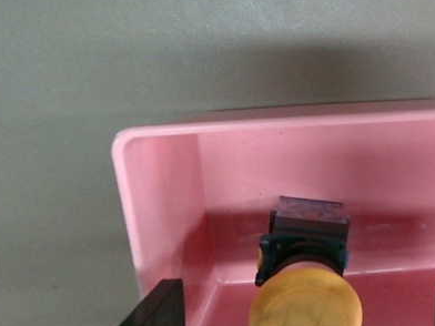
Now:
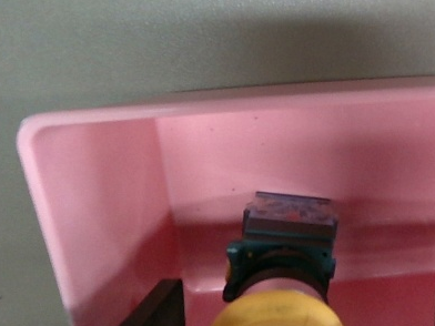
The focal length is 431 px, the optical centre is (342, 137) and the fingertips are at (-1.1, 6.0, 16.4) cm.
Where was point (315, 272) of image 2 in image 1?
[333, 259]
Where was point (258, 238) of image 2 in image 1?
[284, 233]
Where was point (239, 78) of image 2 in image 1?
[267, 99]
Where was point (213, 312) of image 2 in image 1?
[241, 299]
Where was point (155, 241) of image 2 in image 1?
[197, 236]
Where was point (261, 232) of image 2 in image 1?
[287, 228]
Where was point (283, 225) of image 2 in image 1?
[305, 223]
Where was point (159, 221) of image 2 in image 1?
[199, 219]
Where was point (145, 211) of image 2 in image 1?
[190, 210]
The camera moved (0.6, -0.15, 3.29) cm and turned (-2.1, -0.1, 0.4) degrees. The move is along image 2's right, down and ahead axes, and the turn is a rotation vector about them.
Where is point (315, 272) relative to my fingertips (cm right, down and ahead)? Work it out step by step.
In image 1: (333, 259)
Lens distortion: small
Without the rotation = (333, 259) rotated by (2.1, 0.1, -0.4) degrees = (335, 242)
Disparity in y = 242 - 272 = -30 px
Pixels from centre = 242 - 137 = 105 px
Depth = (focal length × move down - pixels from centre × move ahead) / disparity = (431 × (-0.15) - 105 × 3.29) / (-30) = (-64.65 - 345.45) / (-30) = -410.1 / (-30) = 13.7 cm
Right of the camera = (x - centre x) × depth / focal length = (315 - 342) × 13.7 / 431 = -0.9 cm
Down from the camera = (y - centre y) × depth / focal length = (272 - 137) × 13.7 / 431 = 4.3 cm
From the fingertips = (right, down, depth) - fingertips = (-0.9, 4.3, 13.7) - (-1.1, 6.0, 16.4) = (0.2, -1.7, -2.7) cm
Is that point where the fingertips would close? no
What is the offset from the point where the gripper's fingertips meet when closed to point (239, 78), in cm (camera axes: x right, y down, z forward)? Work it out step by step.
In image 1: (267, 99)
Lens distortion: small
Without the rotation = (267, 99) rotated by (2.1, 0.1, -0.4) degrees = (267, 84)
Disparity in x = 267 - 239 = 28 px
Pixels from centre = 267 - 342 = -75 px
Depth = (focal length × move right - pixels from centre × move ahead) / disparity = (431 × 0.6 - (-75) × 3.29) / 28 = (258.6 - (-246.75)) / 28 = 505.35 / 28 = 18.0 cm
Right of the camera = (x - centre x) × depth / focal length = (239 - 342) × 18.0 / 431 = -4.3 cm
Down from the camera = (y - centre y) × depth / focal length = (78 - 137) × 18.0 / 431 = -2.5 cm
From the fingertips = (right, down, depth) - fingertips = (-4.3, -2.5, 18.0) - (-1.1, 6.0, 16.4) = (-3.2, -8.5, 1.6) cm
Is that point where the fingertips would close? no
